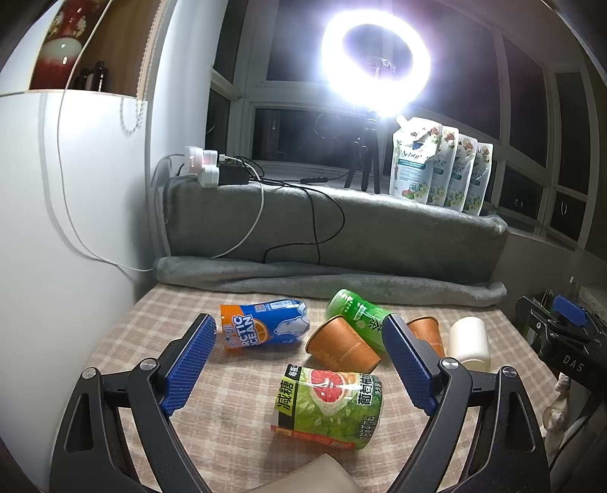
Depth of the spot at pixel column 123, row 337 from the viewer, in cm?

Roughly 27.8 centimeters.

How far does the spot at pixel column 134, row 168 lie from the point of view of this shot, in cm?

About 36.7 centimeters.

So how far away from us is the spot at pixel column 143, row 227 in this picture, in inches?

Estimated at 17.3 inches.

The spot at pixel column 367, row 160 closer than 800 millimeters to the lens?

Yep

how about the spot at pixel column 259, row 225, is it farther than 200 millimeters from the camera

Yep

